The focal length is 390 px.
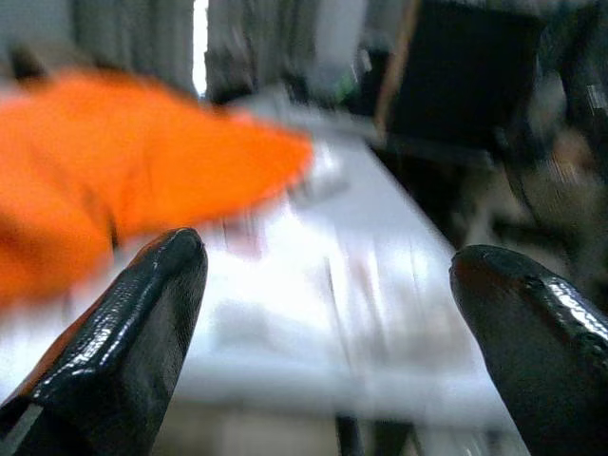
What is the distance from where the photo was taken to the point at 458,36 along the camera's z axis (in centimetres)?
85.3

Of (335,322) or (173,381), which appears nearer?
(173,381)

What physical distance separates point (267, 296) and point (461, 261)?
0.146m

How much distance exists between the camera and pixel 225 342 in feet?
0.652

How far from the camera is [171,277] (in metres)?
0.075

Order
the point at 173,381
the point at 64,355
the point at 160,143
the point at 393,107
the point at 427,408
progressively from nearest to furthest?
the point at 64,355 → the point at 173,381 → the point at 427,408 → the point at 160,143 → the point at 393,107

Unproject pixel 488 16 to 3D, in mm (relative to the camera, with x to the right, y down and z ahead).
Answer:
(406, -456, 834)

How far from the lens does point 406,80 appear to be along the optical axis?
89.6 centimetres

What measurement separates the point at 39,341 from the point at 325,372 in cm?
13.6

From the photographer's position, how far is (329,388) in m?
0.186

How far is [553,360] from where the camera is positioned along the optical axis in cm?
6.6

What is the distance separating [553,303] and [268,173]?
34.8cm

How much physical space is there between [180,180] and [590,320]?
0.962 ft

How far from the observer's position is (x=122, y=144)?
1.007 feet

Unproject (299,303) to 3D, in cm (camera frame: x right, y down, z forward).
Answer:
(-0.2, 4.5, 22.2)

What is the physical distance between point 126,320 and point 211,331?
0.147m

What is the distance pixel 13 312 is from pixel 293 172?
0.295 m

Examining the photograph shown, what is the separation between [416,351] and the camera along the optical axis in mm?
207

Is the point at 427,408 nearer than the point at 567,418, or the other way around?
the point at 567,418

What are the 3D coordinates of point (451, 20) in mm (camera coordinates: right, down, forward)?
(329, -453, 844)

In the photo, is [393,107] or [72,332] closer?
[72,332]

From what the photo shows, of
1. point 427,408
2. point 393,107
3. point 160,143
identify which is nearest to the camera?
point 427,408

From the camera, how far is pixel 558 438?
6.7 cm
